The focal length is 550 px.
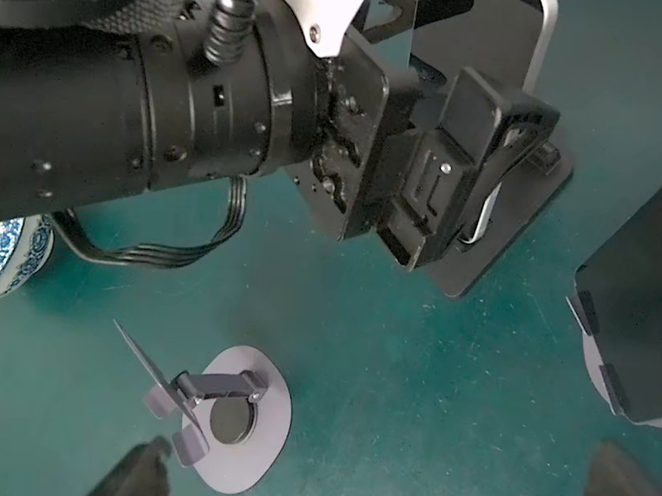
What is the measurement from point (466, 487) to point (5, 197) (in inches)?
11.15

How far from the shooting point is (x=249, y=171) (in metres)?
0.177

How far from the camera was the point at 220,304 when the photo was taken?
43.6cm

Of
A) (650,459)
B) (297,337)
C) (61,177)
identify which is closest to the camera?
(61,177)

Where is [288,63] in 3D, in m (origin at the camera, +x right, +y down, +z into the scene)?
(-0.013, -0.054, 0.162)

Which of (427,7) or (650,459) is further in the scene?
(650,459)

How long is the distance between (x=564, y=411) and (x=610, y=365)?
0.065 m

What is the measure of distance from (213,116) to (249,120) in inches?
0.44

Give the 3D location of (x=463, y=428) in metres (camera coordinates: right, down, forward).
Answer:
(0.080, 0.097, 0.336)

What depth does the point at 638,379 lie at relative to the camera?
237 mm

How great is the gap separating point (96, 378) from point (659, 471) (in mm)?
400

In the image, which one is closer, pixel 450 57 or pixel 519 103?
pixel 519 103

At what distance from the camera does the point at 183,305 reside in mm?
451

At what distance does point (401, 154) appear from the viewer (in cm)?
17.5

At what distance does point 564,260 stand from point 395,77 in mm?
226

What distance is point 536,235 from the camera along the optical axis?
0.342 m

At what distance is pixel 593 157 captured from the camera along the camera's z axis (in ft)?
1.104

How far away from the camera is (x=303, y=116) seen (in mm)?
170

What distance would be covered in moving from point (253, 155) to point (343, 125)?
0.099 ft

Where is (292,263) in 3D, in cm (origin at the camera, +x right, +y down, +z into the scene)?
(-2.6, 0.8, 41.7)

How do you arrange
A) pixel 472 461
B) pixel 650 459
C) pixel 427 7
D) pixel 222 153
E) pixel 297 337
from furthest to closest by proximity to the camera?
pixel 297 337, pixel 472 461, pixel 650 459, pixel 427 7, pixel 222 153

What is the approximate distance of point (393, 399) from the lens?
359mm

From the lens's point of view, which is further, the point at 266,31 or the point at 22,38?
the point at 266,31
